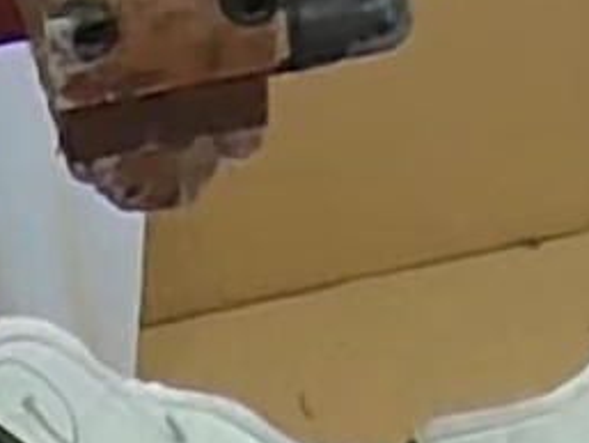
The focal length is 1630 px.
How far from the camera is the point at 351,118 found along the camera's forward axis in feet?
2.137

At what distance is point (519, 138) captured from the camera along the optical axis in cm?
66.2

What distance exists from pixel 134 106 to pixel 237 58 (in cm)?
1.7

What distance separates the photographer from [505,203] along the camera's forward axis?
67.0 centimetres

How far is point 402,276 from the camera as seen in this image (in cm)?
66.7

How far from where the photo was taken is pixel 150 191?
0.261 metres

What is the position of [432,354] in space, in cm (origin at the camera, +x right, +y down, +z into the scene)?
(5.3, 5.1, 63.6)

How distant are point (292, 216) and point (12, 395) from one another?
0.876 ft

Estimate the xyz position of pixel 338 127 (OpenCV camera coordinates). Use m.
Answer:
(0.017, -0.037, 0.651)

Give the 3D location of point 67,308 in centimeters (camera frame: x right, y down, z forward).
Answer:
(-8.2, 3.1, 58.2)

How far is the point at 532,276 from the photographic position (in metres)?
0.667

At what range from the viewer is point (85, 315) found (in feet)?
1.910

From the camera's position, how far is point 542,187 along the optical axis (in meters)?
0.669

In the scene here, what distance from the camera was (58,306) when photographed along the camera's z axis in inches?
22.94

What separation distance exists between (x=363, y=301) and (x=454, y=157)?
0.069 metres
